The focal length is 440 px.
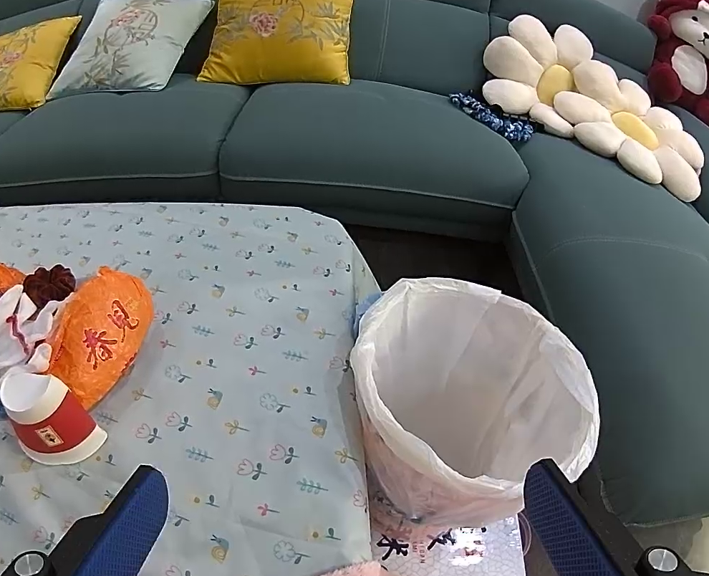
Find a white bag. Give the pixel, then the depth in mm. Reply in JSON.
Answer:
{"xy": [479, 402], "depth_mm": 548}

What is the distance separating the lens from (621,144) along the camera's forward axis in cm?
107.9

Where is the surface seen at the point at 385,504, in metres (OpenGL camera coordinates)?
(0.035, -0.235, -0.446)

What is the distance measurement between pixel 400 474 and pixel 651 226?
833 mm

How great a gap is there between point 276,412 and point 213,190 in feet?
2.33

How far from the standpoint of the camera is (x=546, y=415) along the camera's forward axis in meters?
0.45

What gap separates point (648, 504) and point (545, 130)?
1.07m

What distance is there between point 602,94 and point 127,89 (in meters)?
1.42

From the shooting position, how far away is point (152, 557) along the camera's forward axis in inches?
10.20

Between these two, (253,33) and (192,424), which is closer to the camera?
(192,424)

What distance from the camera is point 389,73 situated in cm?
126.0

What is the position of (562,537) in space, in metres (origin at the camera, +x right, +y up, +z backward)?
(0.048, -0.055, -0.081)

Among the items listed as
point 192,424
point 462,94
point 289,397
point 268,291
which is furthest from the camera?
point 462,94

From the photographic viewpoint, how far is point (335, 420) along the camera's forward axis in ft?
1.22

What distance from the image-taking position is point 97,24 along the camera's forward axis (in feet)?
3.38

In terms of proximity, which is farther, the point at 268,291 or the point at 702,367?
the point at 702,367

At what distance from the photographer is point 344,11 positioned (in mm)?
1135

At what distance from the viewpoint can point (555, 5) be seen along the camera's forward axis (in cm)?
122.4
